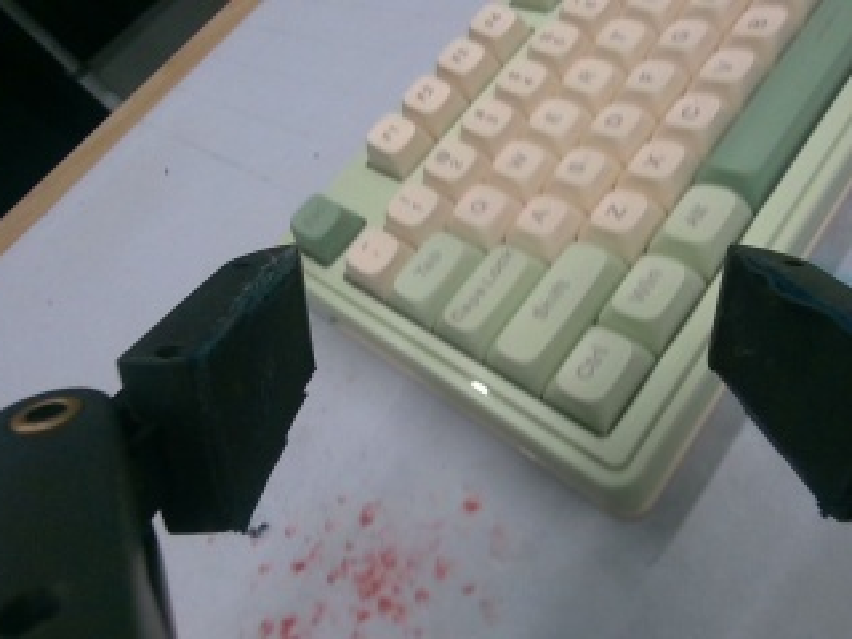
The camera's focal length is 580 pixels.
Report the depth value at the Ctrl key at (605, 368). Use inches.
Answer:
It's about 5.2 inches away.
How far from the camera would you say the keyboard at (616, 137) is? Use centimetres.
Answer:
Roughly 16.4 centimetres.
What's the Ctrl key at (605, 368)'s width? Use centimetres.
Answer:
About 1.7 centimetres, judging by the image.
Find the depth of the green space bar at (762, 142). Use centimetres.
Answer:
14.9 centimetres or so.
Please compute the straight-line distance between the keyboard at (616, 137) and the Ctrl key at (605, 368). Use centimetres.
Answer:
Around 7.2 centimetres, point to point.
